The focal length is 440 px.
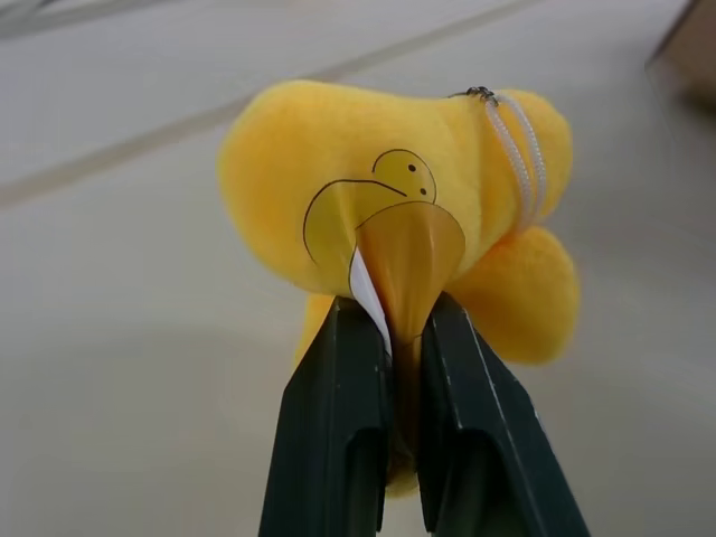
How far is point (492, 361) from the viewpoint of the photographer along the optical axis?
66 millimetres

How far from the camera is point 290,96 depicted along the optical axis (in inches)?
3.49

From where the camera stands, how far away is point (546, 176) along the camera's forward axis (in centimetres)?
10.0

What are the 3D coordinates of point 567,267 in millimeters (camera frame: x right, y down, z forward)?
(54, -1, 113)

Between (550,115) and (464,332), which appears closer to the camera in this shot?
(464,332)

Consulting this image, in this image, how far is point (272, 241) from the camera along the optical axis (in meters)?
0.085

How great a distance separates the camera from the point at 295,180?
81 millimetres

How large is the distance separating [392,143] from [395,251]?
22 mm

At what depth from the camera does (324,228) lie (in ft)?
0.258

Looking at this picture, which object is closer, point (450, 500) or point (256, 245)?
point (450, 500)

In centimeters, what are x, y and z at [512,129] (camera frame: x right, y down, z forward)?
(3.4, -3.1, 9.8)

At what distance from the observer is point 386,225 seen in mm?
77

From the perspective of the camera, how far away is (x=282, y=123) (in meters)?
0.085

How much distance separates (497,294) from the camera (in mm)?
105

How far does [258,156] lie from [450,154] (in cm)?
3.8

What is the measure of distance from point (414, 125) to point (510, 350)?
58 mm

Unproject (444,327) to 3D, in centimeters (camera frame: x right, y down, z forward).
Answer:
(1.4, 0.9, 7.0)

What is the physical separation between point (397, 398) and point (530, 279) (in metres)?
0.052

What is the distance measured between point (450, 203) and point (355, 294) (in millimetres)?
26

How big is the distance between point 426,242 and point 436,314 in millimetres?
13
